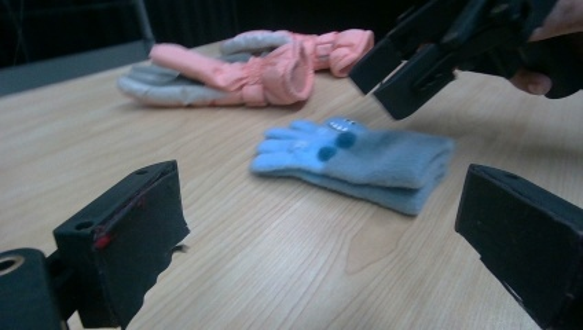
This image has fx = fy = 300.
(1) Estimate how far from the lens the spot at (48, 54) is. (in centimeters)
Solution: around 136.2 cm
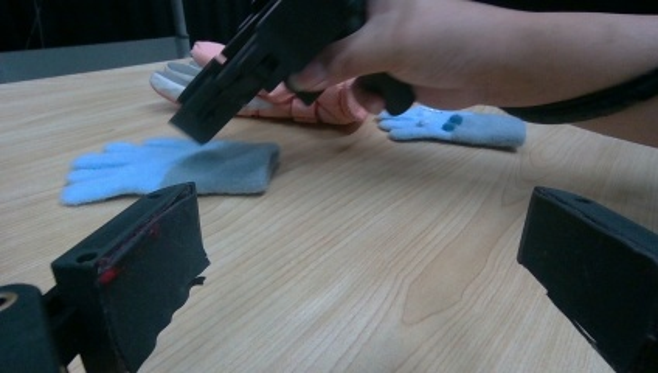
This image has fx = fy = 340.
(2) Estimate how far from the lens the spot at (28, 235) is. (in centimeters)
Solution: around 17.9 cm
